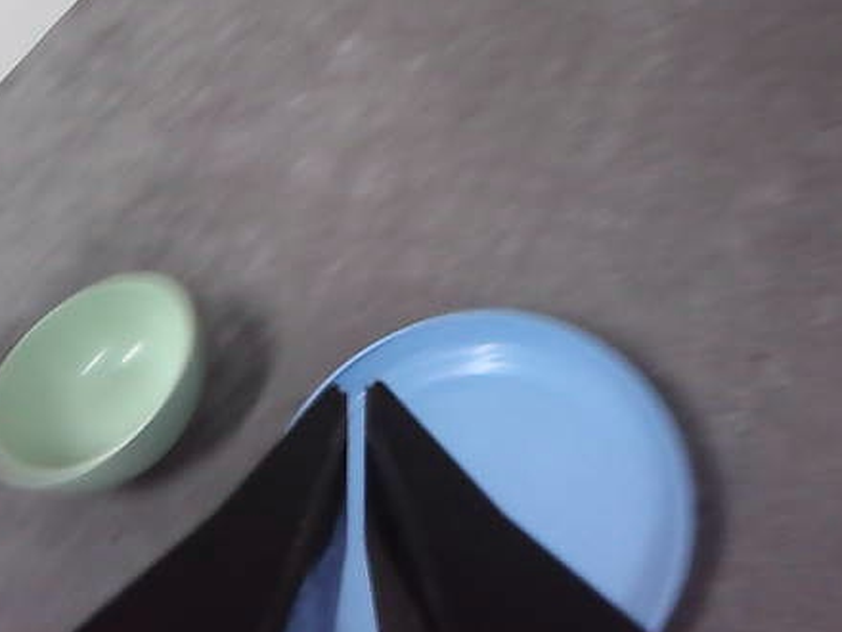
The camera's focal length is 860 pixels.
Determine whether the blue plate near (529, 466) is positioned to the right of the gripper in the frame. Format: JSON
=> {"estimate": true}
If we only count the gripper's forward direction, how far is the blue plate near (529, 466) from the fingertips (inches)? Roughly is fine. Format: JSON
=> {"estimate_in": 9}
